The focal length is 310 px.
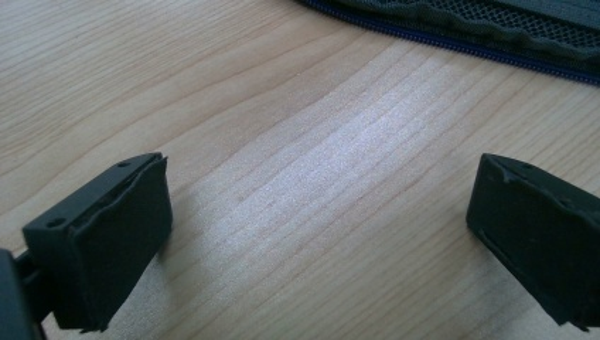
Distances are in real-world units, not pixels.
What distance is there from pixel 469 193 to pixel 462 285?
0.030 meters

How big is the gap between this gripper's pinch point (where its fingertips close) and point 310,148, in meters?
0.012

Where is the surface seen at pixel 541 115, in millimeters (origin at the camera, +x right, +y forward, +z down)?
(91, 114, -21)

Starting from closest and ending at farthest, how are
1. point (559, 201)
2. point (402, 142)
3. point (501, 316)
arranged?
point (559, 201), point (501, 316), point (402, 142)

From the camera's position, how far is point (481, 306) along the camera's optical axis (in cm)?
9.0

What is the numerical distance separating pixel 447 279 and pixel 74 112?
141 mm

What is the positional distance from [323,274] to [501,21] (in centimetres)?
11.4

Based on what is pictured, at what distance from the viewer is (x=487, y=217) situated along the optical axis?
0.080 metres

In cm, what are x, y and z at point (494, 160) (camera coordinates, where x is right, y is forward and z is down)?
(4.9, 7.8, -0.2)

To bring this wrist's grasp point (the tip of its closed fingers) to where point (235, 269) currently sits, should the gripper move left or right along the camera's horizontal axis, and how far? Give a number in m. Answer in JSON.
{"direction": "left", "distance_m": 0.029}

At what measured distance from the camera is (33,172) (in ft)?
0.340

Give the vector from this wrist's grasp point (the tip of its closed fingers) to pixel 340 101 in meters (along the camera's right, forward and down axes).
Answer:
(0.005, 0.004, -0.028)

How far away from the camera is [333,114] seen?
0.373ft

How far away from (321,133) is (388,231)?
0.040m

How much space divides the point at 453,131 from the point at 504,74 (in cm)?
3.6

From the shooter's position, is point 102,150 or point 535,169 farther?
point 102,150

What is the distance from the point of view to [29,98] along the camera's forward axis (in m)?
0.114

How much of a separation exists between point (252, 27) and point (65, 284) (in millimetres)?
112

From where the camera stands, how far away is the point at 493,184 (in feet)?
0.255

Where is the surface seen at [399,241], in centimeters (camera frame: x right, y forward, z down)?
(3.1, 9.7, 2.2)

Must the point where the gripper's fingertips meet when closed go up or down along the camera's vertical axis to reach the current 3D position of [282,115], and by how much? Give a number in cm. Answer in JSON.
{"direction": "up", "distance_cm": 2.2}

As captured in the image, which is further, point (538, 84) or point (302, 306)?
point (538, 84)

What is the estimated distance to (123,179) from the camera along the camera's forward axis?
68 millimetres

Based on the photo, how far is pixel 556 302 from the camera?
63mm

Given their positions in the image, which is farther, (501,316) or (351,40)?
(351,40)

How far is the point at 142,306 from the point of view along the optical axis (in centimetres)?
8.9

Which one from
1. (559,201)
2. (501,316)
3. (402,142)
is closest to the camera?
(559,201)
